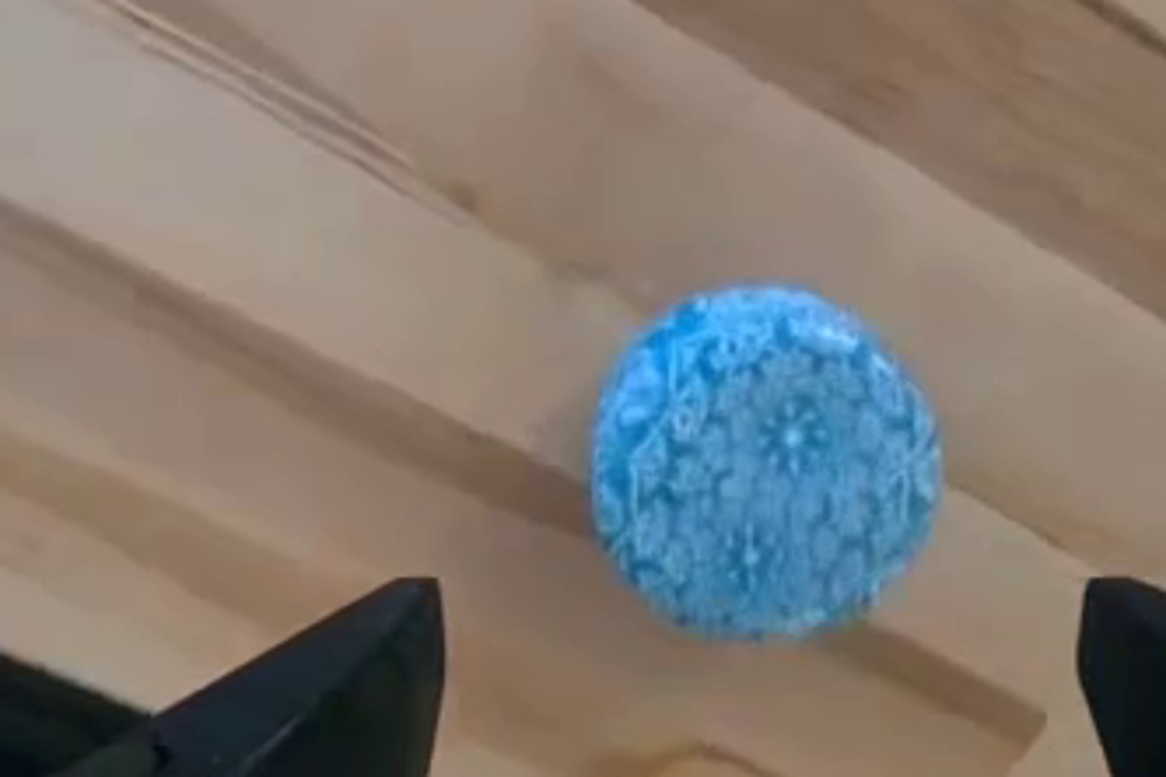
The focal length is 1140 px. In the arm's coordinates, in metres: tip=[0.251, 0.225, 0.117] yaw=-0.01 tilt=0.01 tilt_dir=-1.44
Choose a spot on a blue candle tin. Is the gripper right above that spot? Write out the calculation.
Blue candle tin: pixel (765, 460)
Spot straight below the gripper: (736, 330)
Offset right in the image ~ 0.005 m
Offset up in the image ~ -0.022 m
Image right, in the arm's axes = (cos(yaw), sin(yaw)) = (cos(-0.01), sin(-0.01)) = (1.000, -0.010)
Image up, in the arm's axes = (-sin(yaw), cos(yaw)) = (0.010, 1.000)
Move = offset right * image right + offset up * image up = 0.005 * (1.000, -0.010) + (-0.022) * (0.010, 1.000) = (0.005, -0.022) m
Goal = tip + move = (0.251, 0.225) + (0.005, -0.022) = (0.256, 0.203) m
Length of the move = sqrt(0.005**2 + (-0.022)**2) = 0.023 m
Lined up (within 0.02 m)? 0.023 >= 0.02, so no
